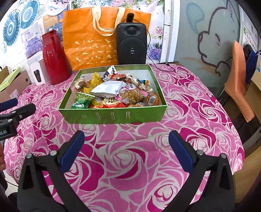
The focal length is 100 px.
Q1. How far into the scene is point (75, 128), counting from the camera?
A1. 256mm.

Q2. Which of point (106, 52) and point (100, 141) is at the front, depth-wise?
A2. Point (100, 141).

Q3. camera distance: point (131, 177) less than point (40, 117)? True or false?
A3. True.

Q4. is point (186, 50) behind point (113, 123) depth-wise
True or false?
A4. True.

Q5. Given 100mm, is the snack-filled green cardboard box seen at (114, 115) nearer the camera than that? True or false?
A5. False.

Q6. Point (40, 117) from the snack-filled green cardboard box seen at (114, 115), distance?
A6. 296mm.

